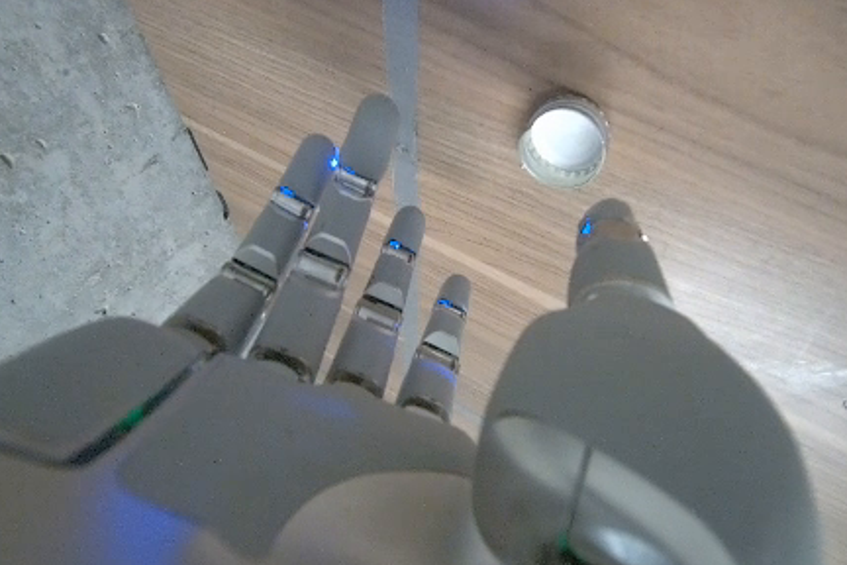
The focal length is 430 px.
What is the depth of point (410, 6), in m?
0.196
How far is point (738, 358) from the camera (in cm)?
24.4
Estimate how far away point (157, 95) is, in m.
0.349
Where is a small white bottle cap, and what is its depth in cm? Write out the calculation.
Pixel: (565, 140)
Endpoints: (544, 183), (586, 101)
Span in pixels = √((586 - 544)² + (183 - 101)²) = 92 px
True span ≈ 4.0 cm
Depth = focal length · true span / span in pixels = 430 · 4.0 / 92 = 18.7 cm
